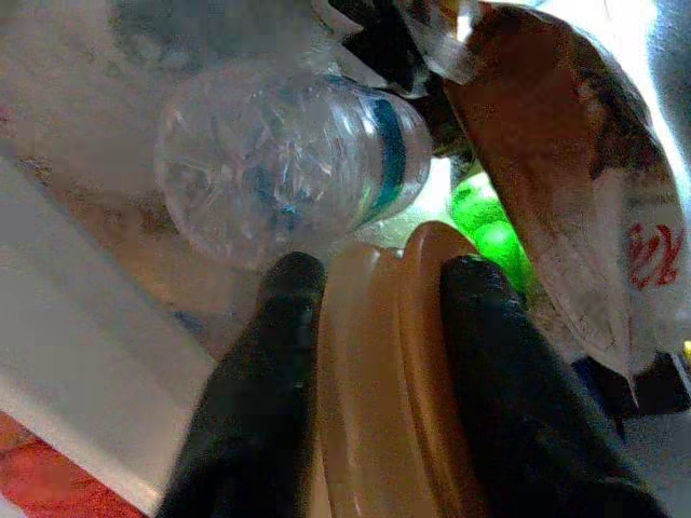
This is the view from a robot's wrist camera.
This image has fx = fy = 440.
In this picture, how far from the camera is point (433, 494)? (Unit: m) Leave out the unit.
0.063
How far is point (402, 434) from me, looking through this camera? (Unit: m) Leave out the unit.
0.068
please estimate depth for point (457, 440)
(Unit: m) Leave out the unit.
0.066
How far off is point (382, 498) from whoever took this picture? (Unit: m) Leave out the unit.
0.063
Say the depth of point (310, 421). (Unit: m) Leave out the unit.
0.067
How far away does point (463, 422) sit from the point where this was shot? (Unit: m) Leave out the unit.
0.068
how far is point (382, 498) from point (310, 421) in real life
(Unit: m) Leave out the unit.
0.015
how far point (556, 363) from point (402, 434)
(Unit: m) Leave out the unit.
0.025
